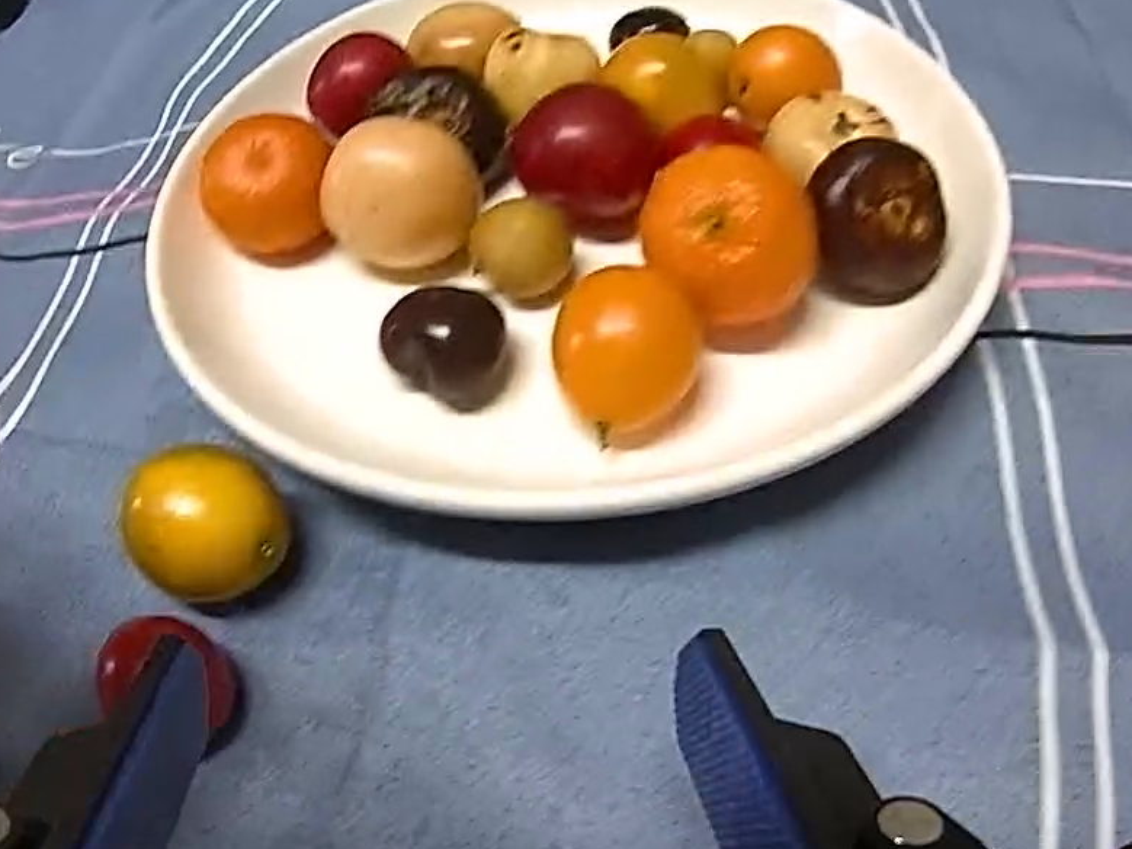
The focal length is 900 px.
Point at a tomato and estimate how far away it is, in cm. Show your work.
Pixel: (622, 327)
Edge pixels: (593, 273), (661, 422)
Apparent size = sqrt((661 - 593)**2 + (422 - 273)**2) = 164 px
True size ~ 3.7 cm
Distance = focal length * true size / apparent size = 900 * 3.7 / 164 = 20.3 cm
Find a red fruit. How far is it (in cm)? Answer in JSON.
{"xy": [583, 150], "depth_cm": 23.5}
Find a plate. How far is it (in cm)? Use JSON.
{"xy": [276, 346], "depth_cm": 25.1}
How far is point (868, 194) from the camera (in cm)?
20.5
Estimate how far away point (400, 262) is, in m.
0.25
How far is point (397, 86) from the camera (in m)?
0.27
